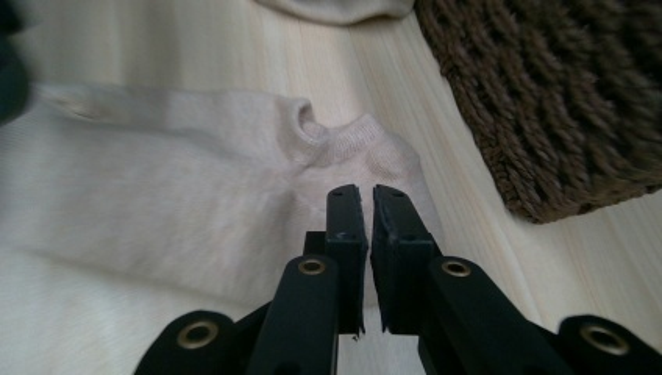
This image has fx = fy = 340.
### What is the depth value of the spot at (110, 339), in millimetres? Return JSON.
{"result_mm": 103}

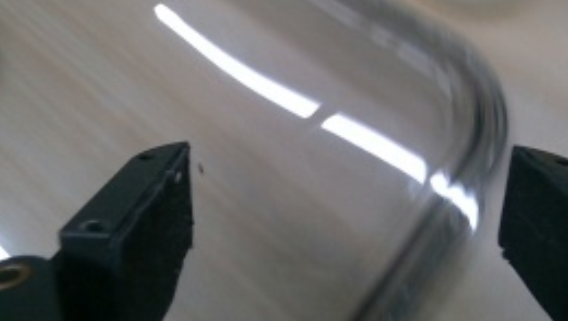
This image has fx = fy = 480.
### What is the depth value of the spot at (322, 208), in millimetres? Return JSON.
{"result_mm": 131}

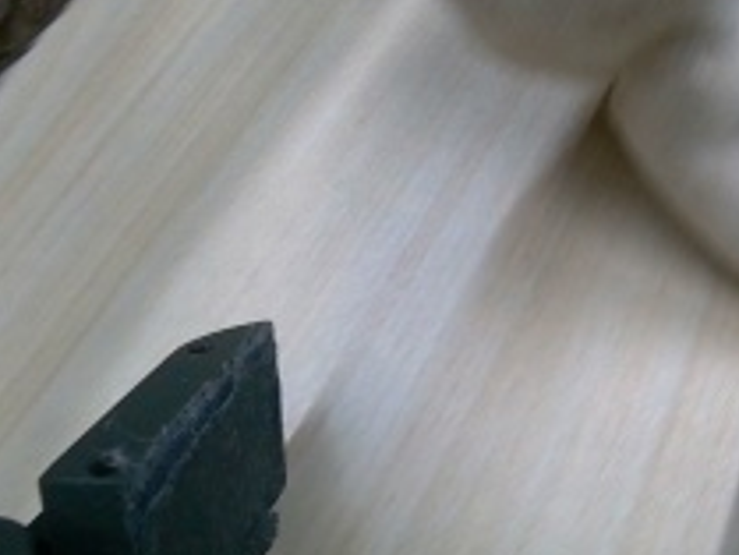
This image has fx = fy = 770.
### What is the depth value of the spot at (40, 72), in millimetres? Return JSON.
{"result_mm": 150}

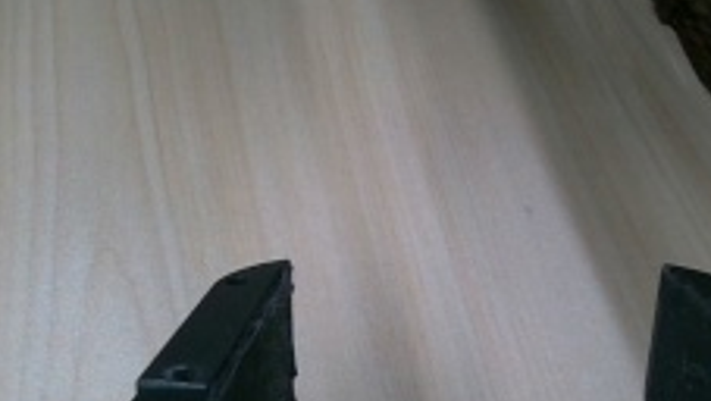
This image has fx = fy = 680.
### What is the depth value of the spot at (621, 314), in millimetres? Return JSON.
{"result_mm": 151}

